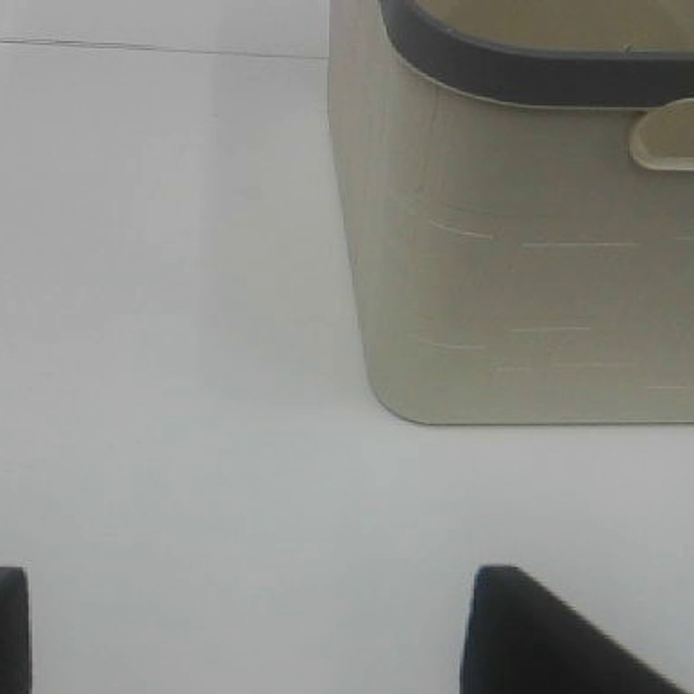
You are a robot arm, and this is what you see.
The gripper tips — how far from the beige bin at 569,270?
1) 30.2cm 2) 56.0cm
1)
